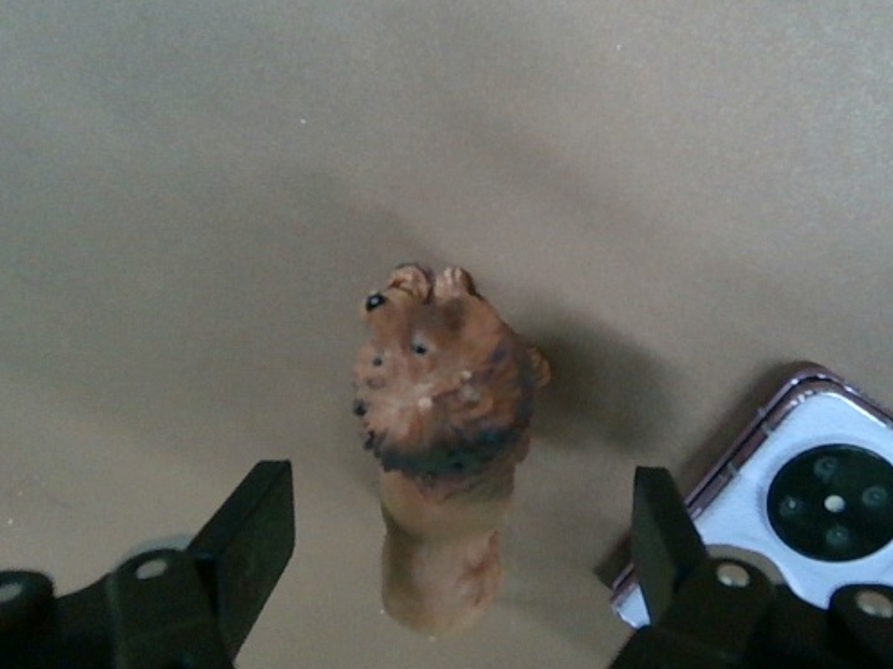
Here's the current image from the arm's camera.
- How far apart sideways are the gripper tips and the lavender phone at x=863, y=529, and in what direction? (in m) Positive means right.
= 0.094
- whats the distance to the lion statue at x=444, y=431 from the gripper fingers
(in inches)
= 2.4
